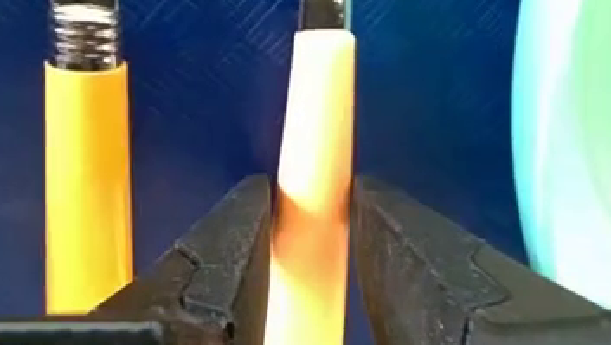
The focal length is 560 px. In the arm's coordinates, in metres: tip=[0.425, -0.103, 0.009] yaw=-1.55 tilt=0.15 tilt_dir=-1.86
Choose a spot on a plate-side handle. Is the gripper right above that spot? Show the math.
Plate-side handle: pixel (314, 117)
Spot straight below the gripper: (317, 196)
Error right in the picture ≈ -0.001 m
Error up in the picture ≈ 0.016 m
Picture right, in the arm's axes = (cos(yaw), sin(yaw)) = (cos(-1.55), sin(-1.55)) = (0.021, -1.000)
Picture up, in the arm's axes = (-sin(yaw), cos(yaw)) = (1.000, 0.021)
Move = error right × picture right + error up × picture up = -0.001 × (0.021, -1.000) + 0.016 × (1.000, 0.021) = (0.016, 0.001) m
Target = tip + move = (0.425, -0.103) + (0.016, 0.001) = (0.441, -0.102) m
Distance to move = √(0.016² + 0.001²) = 0.016 m
Lined up (within 0.02 m)? 0.016 < 0.02, so yes
